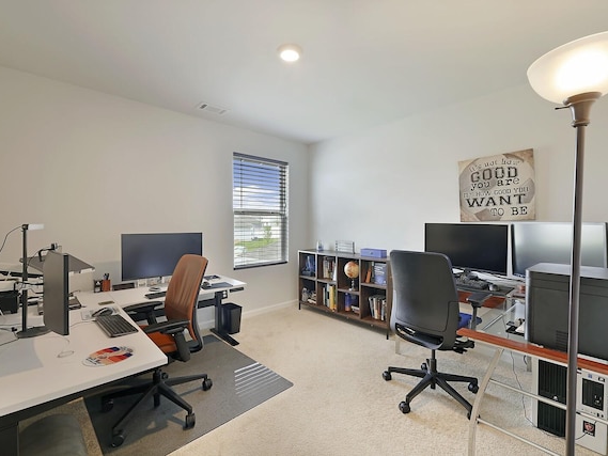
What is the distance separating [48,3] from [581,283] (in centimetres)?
306

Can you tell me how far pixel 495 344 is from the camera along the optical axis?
4.27 feet

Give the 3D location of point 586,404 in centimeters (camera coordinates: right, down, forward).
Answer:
(170, 106, 164)

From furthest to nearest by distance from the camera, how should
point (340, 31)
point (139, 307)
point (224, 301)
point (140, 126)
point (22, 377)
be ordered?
point (224, 301), point (140, 126), point (139, 307), point (340, 31), point (22, 377)

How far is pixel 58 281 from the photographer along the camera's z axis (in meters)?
1.34

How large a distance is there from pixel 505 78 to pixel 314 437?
3133 millimetres

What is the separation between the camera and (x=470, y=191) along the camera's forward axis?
9.30 feet

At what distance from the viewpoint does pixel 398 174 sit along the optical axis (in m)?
3.48

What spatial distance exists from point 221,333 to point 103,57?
9.18 feet

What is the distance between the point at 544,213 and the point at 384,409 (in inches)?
83.6

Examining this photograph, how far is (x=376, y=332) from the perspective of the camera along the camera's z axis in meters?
3.39

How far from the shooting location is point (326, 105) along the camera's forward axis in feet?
9.97

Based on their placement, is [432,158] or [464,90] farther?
[432,158]

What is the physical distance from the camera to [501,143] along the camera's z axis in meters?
2.65

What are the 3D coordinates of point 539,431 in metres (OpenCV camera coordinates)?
(1.49, 1.29, 1.75)

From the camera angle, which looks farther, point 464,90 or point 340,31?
point 464,90

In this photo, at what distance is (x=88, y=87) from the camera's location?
278cm

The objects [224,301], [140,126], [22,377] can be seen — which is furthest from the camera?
[224,301]

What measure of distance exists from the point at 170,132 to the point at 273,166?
141cm

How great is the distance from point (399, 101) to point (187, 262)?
99.6 inches

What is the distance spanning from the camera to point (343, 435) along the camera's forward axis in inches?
70.5

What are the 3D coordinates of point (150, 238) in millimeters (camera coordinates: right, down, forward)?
(-1488, 104, 2896)

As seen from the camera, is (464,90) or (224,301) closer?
(464,90)
